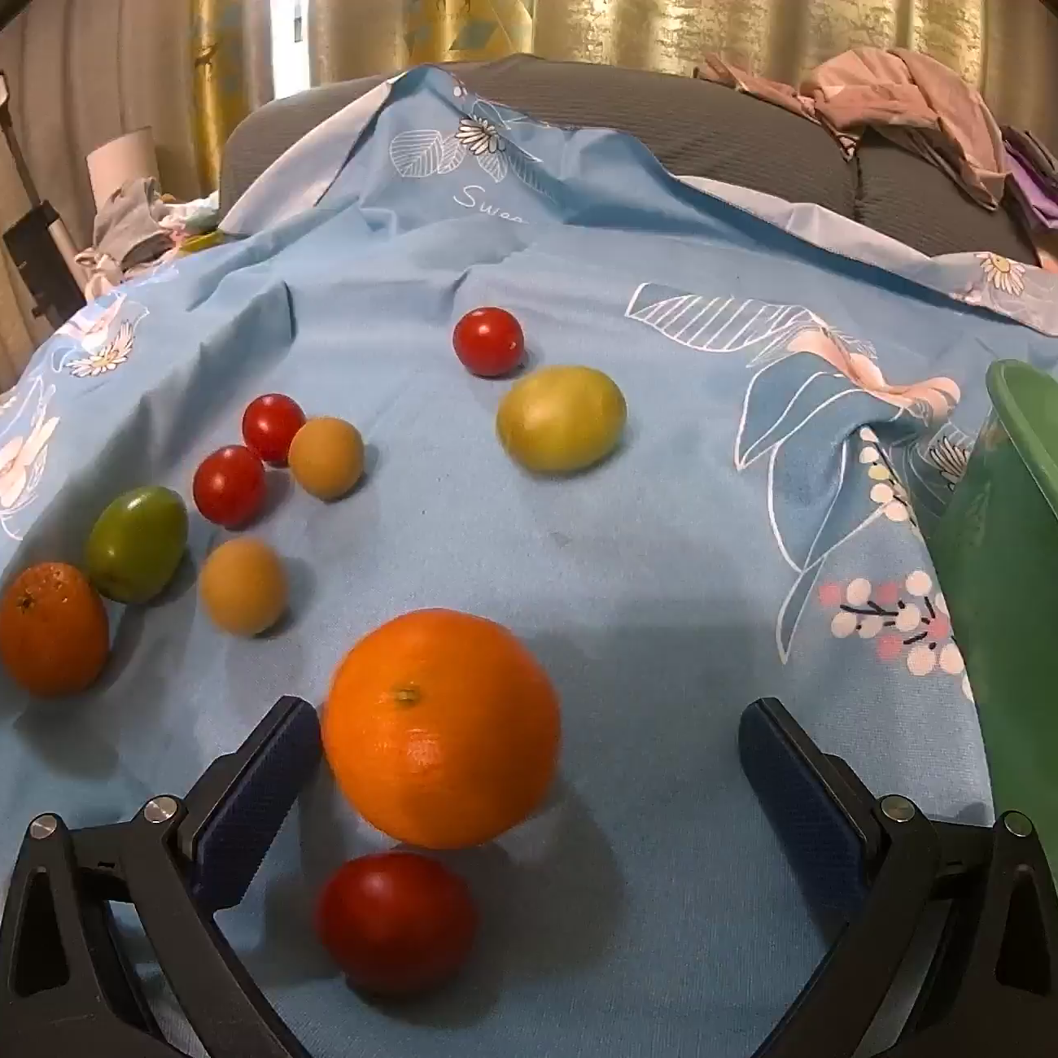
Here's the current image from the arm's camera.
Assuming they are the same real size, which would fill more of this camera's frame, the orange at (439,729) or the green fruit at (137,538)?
The orange.

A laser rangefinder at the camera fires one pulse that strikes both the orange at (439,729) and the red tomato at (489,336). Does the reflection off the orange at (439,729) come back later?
No.

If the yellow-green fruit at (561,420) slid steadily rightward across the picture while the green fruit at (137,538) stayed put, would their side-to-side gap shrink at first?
No.

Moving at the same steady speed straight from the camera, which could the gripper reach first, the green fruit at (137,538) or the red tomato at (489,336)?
The green fruit.

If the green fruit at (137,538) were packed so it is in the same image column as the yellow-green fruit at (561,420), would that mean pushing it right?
Yes.

